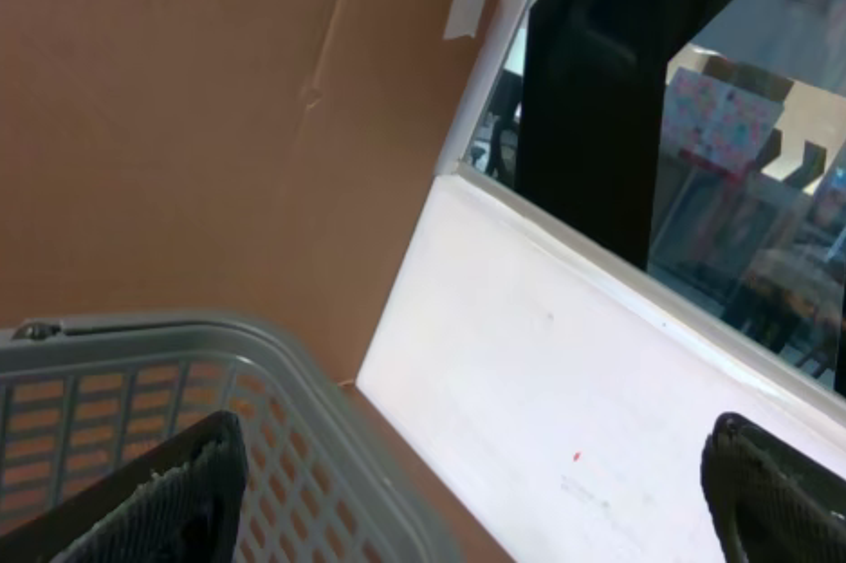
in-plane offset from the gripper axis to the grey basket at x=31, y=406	Left: 28.4 centimetres, down: 19.0 centimetres.
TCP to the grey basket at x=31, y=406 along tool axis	21.7 centimetres.
